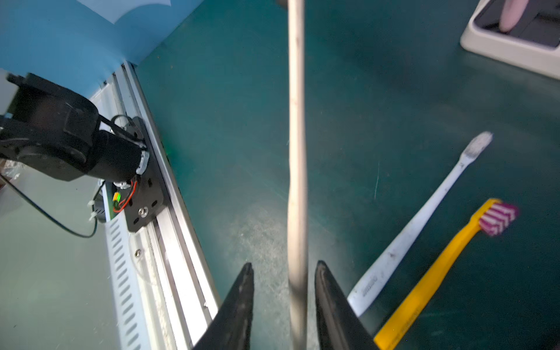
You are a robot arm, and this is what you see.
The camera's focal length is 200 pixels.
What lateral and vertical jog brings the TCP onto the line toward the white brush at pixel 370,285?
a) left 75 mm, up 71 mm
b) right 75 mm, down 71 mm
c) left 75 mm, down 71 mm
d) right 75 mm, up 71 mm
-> b)
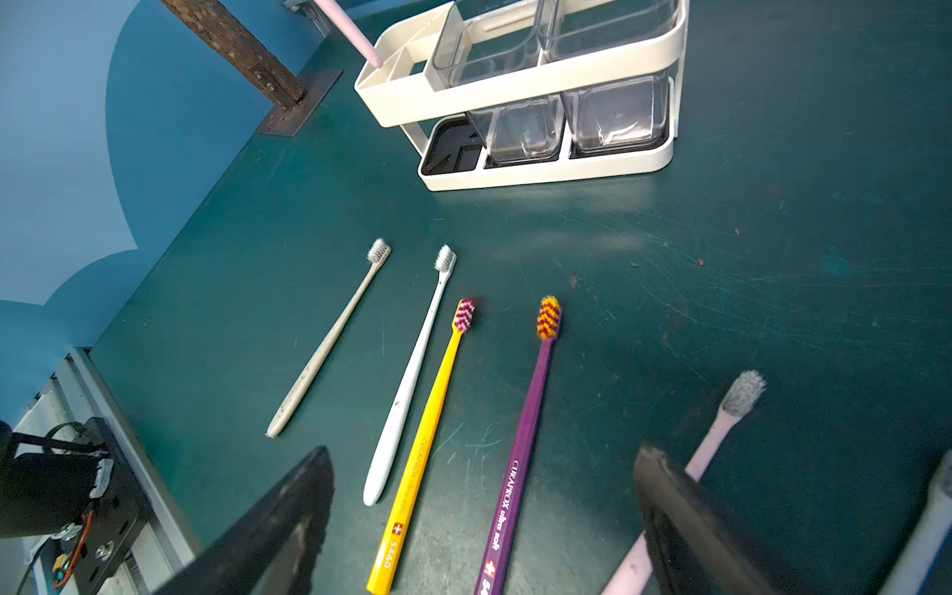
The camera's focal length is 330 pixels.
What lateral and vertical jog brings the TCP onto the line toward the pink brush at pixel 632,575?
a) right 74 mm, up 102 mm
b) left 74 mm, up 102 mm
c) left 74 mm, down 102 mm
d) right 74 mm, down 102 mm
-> d)
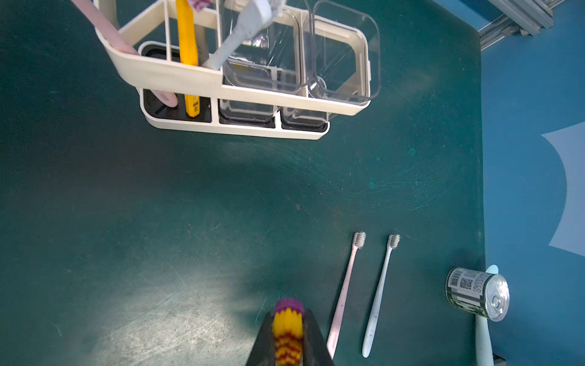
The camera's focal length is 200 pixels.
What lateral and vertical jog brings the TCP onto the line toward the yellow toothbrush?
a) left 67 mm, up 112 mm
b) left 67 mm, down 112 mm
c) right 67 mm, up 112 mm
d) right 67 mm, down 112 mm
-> a)
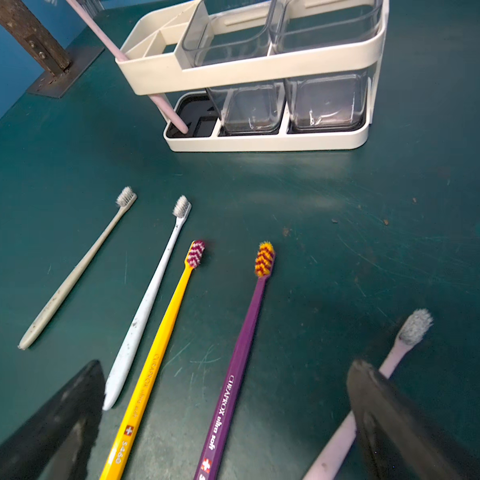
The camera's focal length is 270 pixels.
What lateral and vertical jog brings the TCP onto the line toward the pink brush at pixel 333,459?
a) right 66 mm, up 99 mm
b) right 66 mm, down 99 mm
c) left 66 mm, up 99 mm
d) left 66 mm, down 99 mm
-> b)
